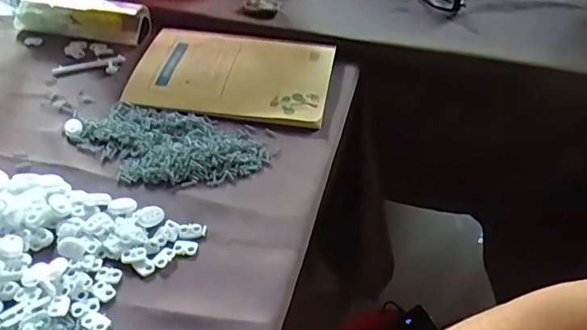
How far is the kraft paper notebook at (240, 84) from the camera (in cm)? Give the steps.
Edges: (136, 65), (328, 88)
Real size: about 20.9 cm
Size in pixels = sqrt((328 - 136)^2 + (88 - 65)^2) = 193 px
Focal length: about 510 px
Distance = focal length * real size / size in pixels = 510 * 20.9 / 193 = 55.2 cm
